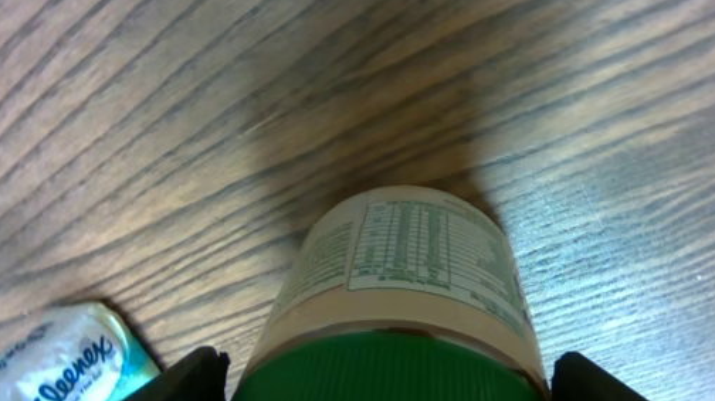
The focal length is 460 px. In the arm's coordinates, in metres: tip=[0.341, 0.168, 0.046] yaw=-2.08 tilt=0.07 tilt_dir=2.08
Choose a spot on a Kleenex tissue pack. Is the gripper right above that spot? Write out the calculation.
Kleenex tissue pack: pixel (50, 376)
Going straight down, the gripper lands at: (409, 236)
Offset right in the picture ≈ -0.105 m
Offset up in the picture ≈ -0.033 m
Picture right, in the arm's axes = (cos(yaw), sin(yaw)) = (cos(-2.08), sin(-2.08)) = (-0.487, -0.873)
Picture up, in the arm's axes = (-sin(yaw), cos(yaw)) = (0.873, -0.487)
Move = offset right × picture right + offset up × picture up = -0.105 × (-0.487, -0.873) + (-0.033) × (0.873, -0.487) = (0.022, 0.108) m
Goal = tip + move = (0.341, 0.168) + (0.022, 0.108) = (0.363, 0.276) m
Length of the move = √(0.022² + 0.108²) = 0.110 m
Lined up (within 0.02 m)? 0.110 ≥ 0.02, so no
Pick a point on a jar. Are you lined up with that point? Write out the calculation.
Jar: pixel (413, 271)
Going straight down, the gripper lands at: (409, 236)
Offset right in the picture ≈ 0.001 m
Offset up in the picture ≈ 0.021 m (measured parallel to the ground, though from here the point appears below the landing spot)
Picture right, in the arm's axes = (cos(yaw), sin(yaw)) = (cos(-2.08), sin(-2.08)) = (-0.487, -0.873)
Picture up, in the arm's axes = (-sin(yaw), cos(yaw)) = (0.873, -0.487)
Move = offset right × picture right + offset up × picture up = 0.001 × (-0.487, -0.873) + 0.021 × (0.873, -0.487) = (0.018, -0.011) m
Goal = tip + move = (0.341, 0.168) + (0.018, -0.011) = (0.359, 0.157) m
Length of the move = √(0.018² + (-0.011)²) = 0.021 m
Lined up (within 0.02 m)? 0.021 ≥ 0.02, so no
